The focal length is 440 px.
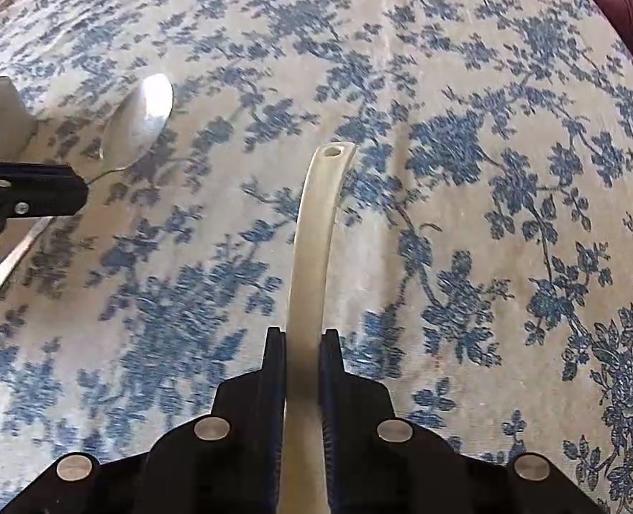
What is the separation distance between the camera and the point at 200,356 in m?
0.200

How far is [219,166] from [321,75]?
111mm

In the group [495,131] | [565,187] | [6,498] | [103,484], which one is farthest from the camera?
[495,131]

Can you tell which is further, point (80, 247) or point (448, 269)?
point (80, 247)

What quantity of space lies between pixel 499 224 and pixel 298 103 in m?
0.159

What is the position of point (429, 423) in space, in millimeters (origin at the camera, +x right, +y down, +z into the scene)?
(48, 71, 175)

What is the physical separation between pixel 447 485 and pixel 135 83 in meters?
0.373

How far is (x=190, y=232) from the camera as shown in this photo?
24.0 centimetres

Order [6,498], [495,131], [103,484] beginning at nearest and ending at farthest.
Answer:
[103,484], [6,498], [495,131]

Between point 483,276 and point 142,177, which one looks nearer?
point 483,276

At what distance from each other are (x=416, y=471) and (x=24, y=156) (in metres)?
0.366

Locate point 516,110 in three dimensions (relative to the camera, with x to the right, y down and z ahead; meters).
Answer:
(0.141, -0.101, 0.276)

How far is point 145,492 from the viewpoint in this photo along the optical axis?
0.059 metres

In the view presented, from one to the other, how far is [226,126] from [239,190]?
6.2 cm

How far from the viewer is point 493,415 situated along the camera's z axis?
173mm

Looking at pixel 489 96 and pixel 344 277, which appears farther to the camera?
pixel 489 96

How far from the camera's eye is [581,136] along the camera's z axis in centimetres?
25.8

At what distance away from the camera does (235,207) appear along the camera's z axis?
247mm

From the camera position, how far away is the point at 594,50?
32.0 cm

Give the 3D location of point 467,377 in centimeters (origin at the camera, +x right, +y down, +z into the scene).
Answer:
(6.7, 5.4, 18.4)

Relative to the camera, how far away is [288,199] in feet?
0.811

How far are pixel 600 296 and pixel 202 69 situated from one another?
0.328m

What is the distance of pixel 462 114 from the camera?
0.906 ft
